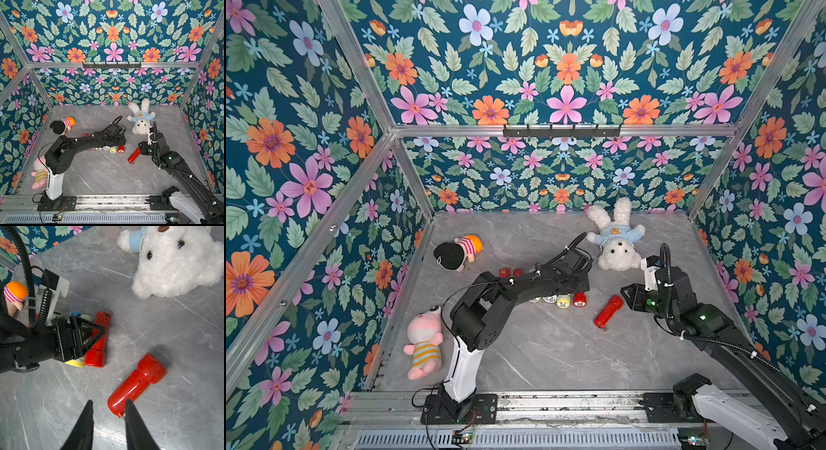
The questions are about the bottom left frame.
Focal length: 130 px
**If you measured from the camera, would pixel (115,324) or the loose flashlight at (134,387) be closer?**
loose flashlight at (134,387)

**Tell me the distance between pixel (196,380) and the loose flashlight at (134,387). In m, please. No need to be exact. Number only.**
0.10

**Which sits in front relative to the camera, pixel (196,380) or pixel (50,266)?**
pixel (196,380)

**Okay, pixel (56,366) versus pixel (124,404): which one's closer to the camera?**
pixel (124,404)

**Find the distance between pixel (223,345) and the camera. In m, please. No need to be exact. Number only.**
0.21

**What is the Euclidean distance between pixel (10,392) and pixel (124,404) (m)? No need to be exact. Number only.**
0.43

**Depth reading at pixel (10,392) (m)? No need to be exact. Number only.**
0.42

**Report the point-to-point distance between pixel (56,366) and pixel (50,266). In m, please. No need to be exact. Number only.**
0.39

